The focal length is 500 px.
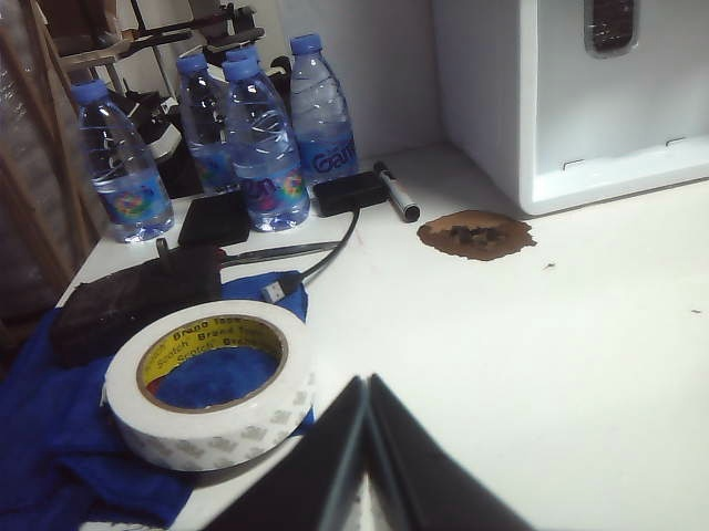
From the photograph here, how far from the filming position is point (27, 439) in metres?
0.296

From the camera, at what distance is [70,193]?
171.5cm

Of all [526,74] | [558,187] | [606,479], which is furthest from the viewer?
[558,187]

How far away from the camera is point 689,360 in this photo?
0.289 metres

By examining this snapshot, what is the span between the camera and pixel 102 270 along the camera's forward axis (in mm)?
529

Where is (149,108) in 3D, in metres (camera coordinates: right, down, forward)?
(-1.306, -0.976, 3.086)

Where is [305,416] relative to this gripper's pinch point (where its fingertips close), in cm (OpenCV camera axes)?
(-2.3, 4.4, 18.2)

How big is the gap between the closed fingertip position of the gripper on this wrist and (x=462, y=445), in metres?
0.177

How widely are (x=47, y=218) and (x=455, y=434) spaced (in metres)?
1.745

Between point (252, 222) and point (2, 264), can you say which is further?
point (2, 264)

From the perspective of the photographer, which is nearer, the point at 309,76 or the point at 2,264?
the point at 309,76

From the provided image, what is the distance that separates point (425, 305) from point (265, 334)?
0.124 metres

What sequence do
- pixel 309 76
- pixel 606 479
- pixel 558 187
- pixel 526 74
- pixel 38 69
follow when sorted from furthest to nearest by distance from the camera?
pixel 38 69 > pixel 309 76 > pixel 558 187 > pixel 526 74 > pixel 606 479

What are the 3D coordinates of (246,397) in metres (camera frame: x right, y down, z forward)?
(-0.062, 0.070, 0.271)

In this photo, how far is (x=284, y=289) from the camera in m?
0.381

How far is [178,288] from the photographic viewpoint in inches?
14.18

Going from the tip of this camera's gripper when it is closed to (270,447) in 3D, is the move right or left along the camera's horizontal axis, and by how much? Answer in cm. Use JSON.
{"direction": "left", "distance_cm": 3.8}

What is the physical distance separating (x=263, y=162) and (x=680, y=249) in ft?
1.195

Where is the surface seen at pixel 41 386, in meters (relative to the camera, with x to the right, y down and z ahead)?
(-0.213, 0.079, 0.335)

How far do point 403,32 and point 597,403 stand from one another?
1.566 ft

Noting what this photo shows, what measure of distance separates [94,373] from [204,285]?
3.49 inches

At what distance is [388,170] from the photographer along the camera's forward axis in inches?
22.59

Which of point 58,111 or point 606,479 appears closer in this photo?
point 606,479

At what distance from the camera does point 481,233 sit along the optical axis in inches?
17.68

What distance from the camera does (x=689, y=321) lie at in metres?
0.314

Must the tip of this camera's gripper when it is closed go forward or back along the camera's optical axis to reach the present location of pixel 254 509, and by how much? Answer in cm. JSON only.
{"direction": "back", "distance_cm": 3.5}

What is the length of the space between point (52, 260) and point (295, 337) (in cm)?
165.2
